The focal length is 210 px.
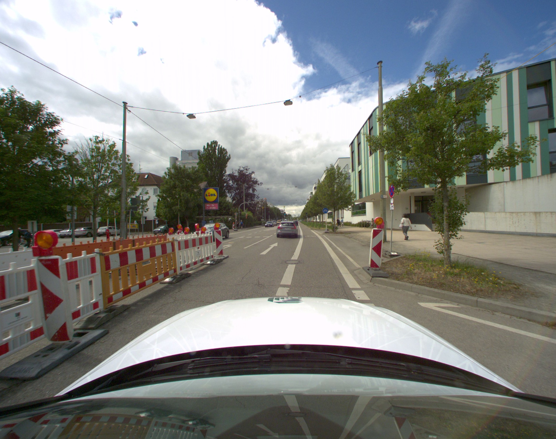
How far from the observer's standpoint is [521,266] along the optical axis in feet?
17.5

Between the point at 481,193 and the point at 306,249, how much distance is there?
51.3ft

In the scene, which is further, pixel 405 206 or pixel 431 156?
pixel 405 206

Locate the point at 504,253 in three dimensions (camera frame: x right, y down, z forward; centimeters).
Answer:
(738, 117, 690)

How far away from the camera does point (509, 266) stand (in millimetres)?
5400

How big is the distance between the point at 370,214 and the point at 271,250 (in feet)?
82.3

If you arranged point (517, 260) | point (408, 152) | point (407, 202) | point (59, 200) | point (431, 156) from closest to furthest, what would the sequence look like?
1. point (408, 152)
2. point (431, 156)
3. point (517, 260)
4. point (59, 200)
5. point (407, 202)

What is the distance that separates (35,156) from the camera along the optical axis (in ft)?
33.4

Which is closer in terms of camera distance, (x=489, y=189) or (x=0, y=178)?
(x=0, y=178)

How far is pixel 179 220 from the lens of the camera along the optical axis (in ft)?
103

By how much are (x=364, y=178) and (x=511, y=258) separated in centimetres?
1755

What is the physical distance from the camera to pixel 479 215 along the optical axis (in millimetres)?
14480

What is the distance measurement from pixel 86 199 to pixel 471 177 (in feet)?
91.2

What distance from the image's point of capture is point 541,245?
26.3 ft

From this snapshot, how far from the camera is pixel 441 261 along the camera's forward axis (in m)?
5.70

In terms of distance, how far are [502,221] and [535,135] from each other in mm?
12096

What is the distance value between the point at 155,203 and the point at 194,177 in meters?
12.4

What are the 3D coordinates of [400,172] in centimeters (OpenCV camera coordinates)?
(389, -149, 683)

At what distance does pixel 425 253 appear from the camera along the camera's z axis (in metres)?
7.01

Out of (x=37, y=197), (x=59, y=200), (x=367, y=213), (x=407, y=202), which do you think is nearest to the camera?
(x=37, y=197)

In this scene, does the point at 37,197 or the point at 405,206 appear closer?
the point at 37,197

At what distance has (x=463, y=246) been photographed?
8.77 m

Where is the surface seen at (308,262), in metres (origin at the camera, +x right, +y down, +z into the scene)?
(0.90, 1.49, 7.16)
